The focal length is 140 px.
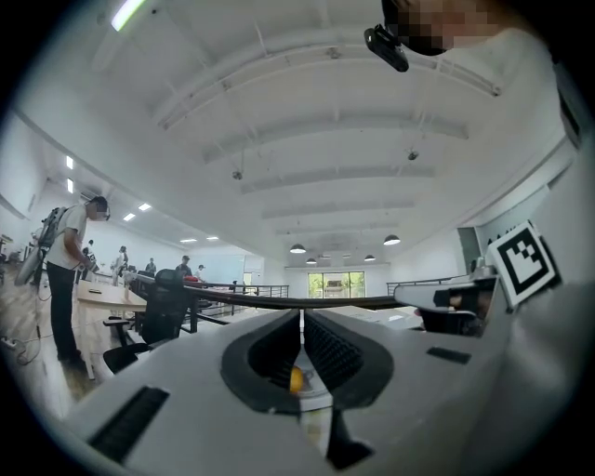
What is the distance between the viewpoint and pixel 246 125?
2026 millimetres

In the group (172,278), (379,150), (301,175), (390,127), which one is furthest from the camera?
(301,175)

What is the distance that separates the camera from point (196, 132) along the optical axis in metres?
1.939

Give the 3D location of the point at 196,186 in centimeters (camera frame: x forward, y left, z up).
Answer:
(257.6, 225.0, 113.7)

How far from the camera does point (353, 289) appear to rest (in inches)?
249.30

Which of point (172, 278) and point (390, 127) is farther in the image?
point (390, 127)

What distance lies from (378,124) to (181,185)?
3.887 meters

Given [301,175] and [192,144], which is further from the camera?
[301,175]

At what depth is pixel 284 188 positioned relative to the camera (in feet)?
12.654

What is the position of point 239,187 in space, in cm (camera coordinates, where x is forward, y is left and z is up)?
(375.6, 173.0, 147.5)

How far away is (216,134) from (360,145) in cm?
291.2

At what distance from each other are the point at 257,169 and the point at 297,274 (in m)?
5.141

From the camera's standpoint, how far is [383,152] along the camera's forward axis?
256.1 cm

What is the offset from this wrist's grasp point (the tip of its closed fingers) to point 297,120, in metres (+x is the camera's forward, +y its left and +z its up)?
(1.918, 0.025, 2.120)

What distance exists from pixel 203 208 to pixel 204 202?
0.165 m

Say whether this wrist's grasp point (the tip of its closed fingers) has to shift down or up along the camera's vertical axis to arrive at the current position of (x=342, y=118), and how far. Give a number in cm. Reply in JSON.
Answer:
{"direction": "up", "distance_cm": 216.3}

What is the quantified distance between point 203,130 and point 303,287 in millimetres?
6746

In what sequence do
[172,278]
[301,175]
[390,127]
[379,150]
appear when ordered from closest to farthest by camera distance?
[172,278] < [390,127] < [379,150] < [301,175]

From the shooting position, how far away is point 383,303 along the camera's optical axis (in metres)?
0.707

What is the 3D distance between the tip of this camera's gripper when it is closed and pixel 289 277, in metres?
6.952

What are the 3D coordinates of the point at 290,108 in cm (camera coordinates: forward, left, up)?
(180.5, 13.8, 213.2)

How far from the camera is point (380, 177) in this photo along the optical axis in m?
3.125

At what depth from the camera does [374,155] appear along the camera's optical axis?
8.871 ft

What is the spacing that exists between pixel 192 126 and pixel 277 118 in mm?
1604

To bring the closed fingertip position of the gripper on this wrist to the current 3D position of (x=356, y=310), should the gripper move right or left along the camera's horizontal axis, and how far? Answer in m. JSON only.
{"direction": "right", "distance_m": 0.233}

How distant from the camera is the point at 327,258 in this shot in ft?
22.414
